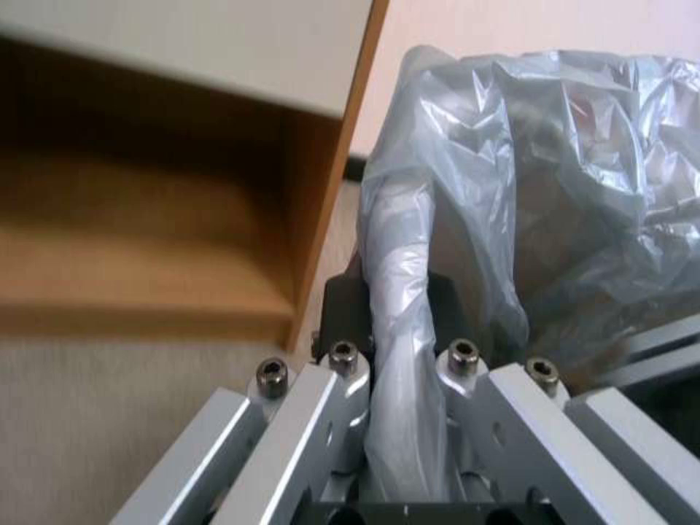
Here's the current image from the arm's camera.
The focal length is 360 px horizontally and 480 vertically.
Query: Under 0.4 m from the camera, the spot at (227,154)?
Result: No
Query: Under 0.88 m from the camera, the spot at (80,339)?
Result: Yes
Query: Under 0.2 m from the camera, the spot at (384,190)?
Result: Yes
